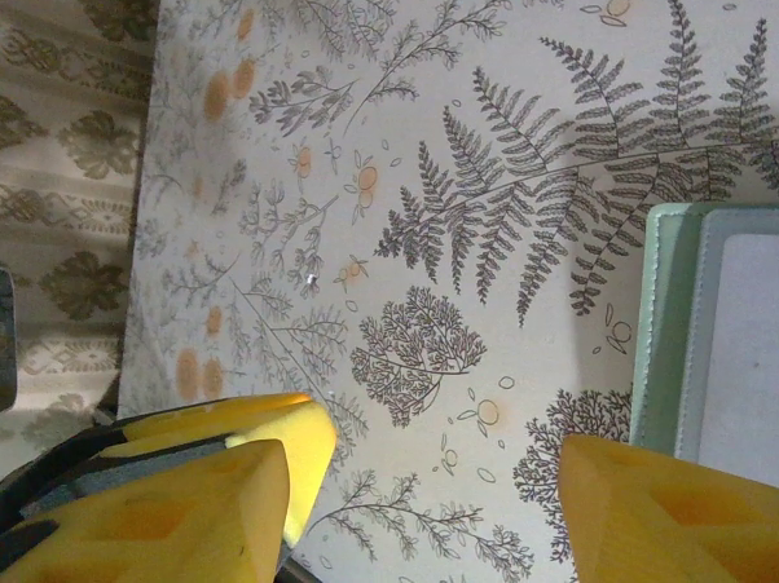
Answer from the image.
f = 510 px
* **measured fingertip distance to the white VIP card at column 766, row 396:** 85 millimeters.
